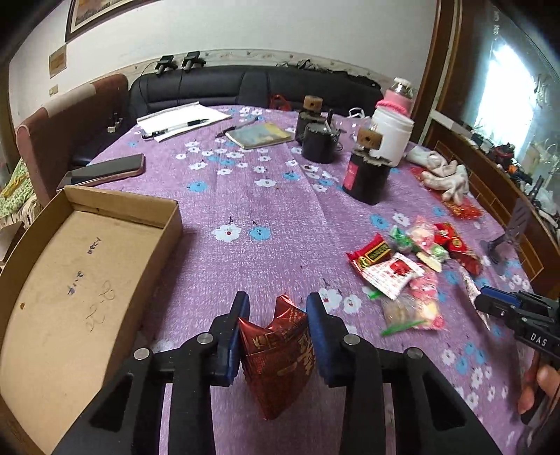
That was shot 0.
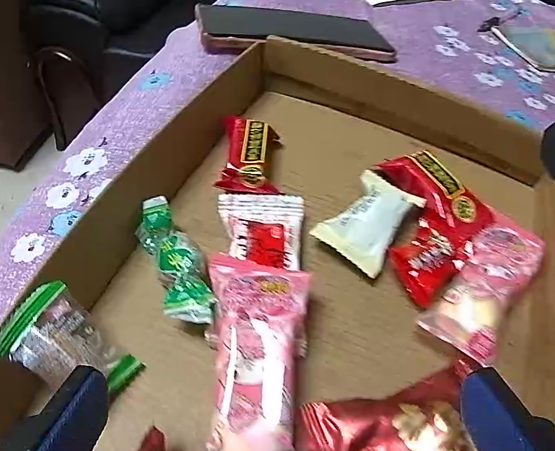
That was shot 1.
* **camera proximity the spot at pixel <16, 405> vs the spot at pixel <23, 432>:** The spot at pixel <23, 432>
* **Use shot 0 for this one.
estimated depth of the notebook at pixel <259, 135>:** 36.8 centimetres
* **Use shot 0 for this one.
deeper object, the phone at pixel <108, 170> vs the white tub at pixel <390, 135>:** The white tub
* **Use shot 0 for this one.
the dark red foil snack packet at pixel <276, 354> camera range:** 8.9 centimetres
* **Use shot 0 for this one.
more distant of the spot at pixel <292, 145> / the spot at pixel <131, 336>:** The spot at pixel <292, 145>
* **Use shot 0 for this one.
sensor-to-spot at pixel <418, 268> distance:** 19.3 centimetres
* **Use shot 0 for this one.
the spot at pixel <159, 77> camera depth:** 94.2 centimetres
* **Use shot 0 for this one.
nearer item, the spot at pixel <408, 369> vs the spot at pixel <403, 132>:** The spot at pixel <408, 369>
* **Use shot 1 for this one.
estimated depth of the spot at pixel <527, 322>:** 19.1 centimetres
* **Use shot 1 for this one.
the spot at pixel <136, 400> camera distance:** 15.5 centimetres
